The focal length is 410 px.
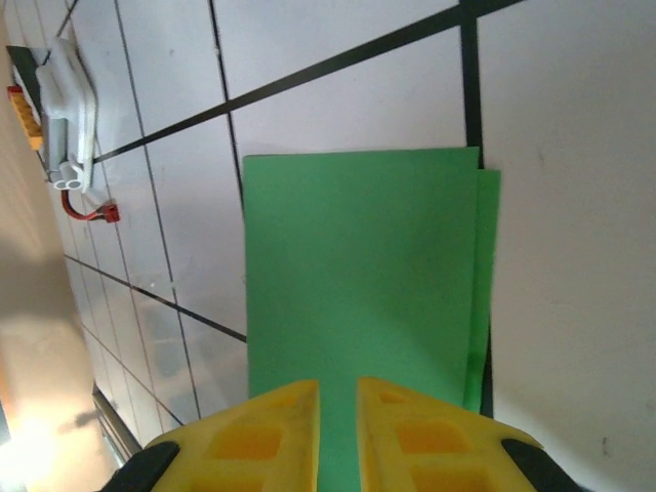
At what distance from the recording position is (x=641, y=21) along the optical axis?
62 millimetres

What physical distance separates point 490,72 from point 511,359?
0.201 ft

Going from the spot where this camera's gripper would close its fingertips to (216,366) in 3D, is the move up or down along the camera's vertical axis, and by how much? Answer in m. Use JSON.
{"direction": "down", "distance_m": 0.029}

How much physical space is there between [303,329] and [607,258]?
10.0 centimetres

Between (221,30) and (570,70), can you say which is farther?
(221,30)

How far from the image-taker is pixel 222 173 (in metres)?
0.169

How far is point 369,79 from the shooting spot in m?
0.102

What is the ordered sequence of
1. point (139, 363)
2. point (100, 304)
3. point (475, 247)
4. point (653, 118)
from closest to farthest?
point (653, 118) < point (475, 247) < point (139, 363) < point (100, 304)

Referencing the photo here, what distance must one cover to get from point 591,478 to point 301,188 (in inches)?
4.08

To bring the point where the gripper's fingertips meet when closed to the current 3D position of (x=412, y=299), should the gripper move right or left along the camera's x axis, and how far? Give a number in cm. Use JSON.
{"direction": "right", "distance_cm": 2.0}

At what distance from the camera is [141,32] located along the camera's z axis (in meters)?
0.199

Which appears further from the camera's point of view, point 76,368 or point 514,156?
point 76,368

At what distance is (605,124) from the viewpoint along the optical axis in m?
0.068

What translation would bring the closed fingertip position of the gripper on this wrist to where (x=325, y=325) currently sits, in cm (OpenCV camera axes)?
(-0.3, -0.9, 4.4)

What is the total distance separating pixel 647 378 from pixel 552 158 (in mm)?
43

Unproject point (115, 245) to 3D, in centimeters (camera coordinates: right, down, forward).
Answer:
(-17.4, -0.4, 33.0)

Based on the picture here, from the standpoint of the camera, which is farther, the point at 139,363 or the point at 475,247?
the point at 139,363

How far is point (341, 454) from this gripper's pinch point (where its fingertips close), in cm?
6.7

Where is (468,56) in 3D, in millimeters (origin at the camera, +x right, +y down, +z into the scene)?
(29, -40, 82)

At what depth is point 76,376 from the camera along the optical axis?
24.79 inches

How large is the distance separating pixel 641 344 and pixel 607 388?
0.011 metres

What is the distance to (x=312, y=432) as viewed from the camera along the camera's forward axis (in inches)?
2.86

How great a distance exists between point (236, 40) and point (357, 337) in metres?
0.110

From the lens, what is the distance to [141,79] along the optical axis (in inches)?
8.35

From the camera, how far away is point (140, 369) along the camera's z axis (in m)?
0.361

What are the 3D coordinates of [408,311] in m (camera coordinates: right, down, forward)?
(0.022, 0.016, 0.109)

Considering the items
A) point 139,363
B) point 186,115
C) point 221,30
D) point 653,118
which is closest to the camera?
point 653,118
